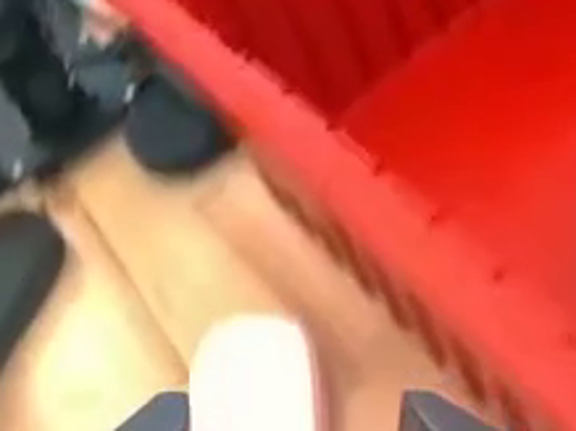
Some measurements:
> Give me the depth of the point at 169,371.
About 52.6 centimetres from the camera.
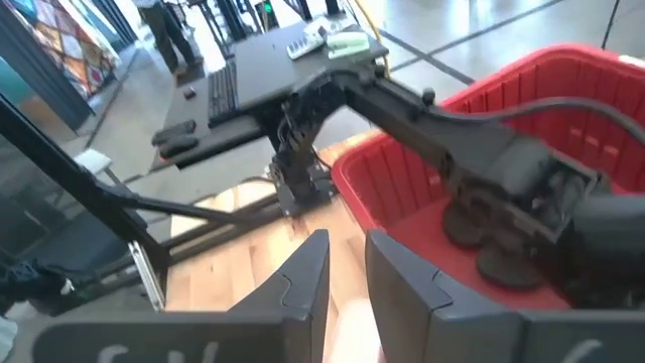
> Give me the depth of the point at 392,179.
About 57.2 centimetres from the camera.
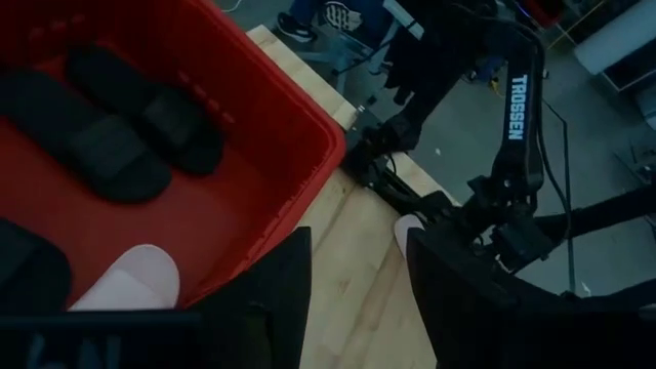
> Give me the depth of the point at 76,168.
About 44.0 centimetres from the camera.
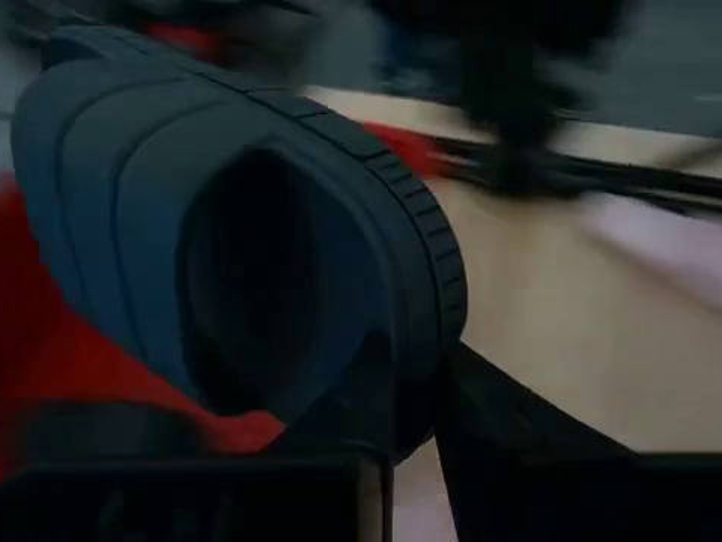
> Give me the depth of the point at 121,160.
About 10.5 centimetres from the camera.
